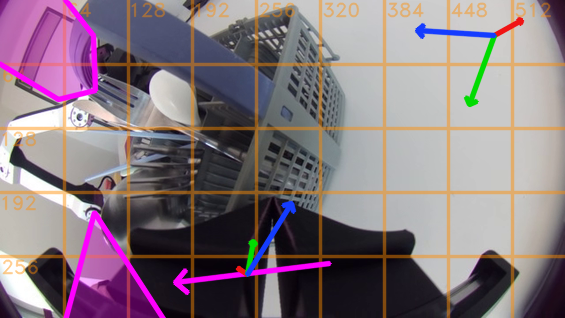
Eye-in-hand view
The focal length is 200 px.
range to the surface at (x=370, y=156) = 17.0 cm
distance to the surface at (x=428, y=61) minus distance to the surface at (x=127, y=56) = -6.8 cm
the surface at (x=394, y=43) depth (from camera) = 18.3 cm
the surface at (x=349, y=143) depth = 18.6 cm
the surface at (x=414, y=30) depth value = 16.9 cm
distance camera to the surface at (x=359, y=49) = 20.9 cm
